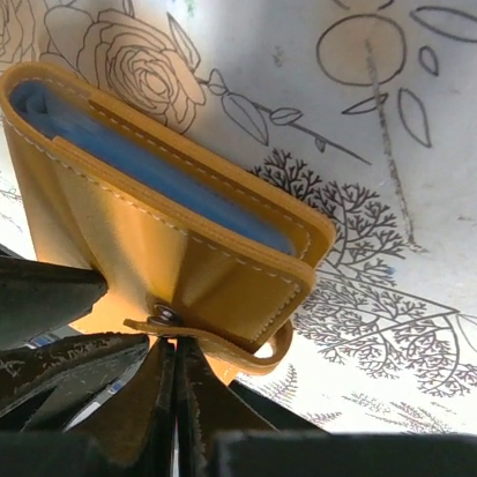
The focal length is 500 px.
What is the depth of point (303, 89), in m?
0.080
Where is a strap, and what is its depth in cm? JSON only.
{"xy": [217, 347], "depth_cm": 13.0}
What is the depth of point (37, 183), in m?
0.116
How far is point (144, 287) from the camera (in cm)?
13.2
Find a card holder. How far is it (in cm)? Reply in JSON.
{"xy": [205, 245], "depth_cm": 9.9}
